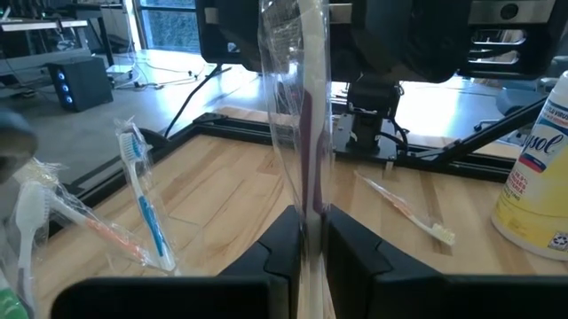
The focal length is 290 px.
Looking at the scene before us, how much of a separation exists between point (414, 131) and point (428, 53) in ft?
1.969

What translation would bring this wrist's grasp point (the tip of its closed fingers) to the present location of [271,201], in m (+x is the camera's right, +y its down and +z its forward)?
(-0.033, 0.041, 0.332)

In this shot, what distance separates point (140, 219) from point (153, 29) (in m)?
5.452

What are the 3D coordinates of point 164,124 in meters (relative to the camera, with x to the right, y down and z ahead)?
(-1.189, -0.371, 2.813)

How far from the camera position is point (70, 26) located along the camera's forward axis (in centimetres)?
303.0

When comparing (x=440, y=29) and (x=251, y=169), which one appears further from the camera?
(x=251, y=169)

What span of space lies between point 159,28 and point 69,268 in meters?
5.446

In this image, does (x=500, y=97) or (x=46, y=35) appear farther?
(x=46, y=35)

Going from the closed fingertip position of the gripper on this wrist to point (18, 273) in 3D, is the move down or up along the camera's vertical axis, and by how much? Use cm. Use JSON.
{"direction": "down", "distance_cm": 4.9}

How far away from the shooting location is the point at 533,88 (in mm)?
2251

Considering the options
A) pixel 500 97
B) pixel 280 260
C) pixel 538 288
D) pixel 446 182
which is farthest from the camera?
pixel 500 97

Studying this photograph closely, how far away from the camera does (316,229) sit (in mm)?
85

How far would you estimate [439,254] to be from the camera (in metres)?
0.358

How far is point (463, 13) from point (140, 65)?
17.000ft

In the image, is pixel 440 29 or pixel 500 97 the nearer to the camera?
pixel 440 29

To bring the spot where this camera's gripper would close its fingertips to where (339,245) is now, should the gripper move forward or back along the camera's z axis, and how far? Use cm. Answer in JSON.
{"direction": "back", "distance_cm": 3.2}

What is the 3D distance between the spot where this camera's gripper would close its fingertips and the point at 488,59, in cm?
11.6

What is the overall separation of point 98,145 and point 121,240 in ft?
8.500

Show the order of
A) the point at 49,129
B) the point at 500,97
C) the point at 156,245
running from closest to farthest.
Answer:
the point at 156,245 < the point at 500,97 < the point at 49,129

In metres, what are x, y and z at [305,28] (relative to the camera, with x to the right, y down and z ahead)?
(0.005, -0.033, 0.071)

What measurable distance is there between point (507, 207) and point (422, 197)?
0.368 ft

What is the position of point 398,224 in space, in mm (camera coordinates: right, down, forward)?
(160, 88, 405)

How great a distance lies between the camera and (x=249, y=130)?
636 millimetres

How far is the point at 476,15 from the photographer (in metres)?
0.125

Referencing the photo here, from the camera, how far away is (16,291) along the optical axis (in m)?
0.172

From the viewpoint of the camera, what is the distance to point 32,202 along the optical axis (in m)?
0.183

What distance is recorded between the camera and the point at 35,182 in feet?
0.612
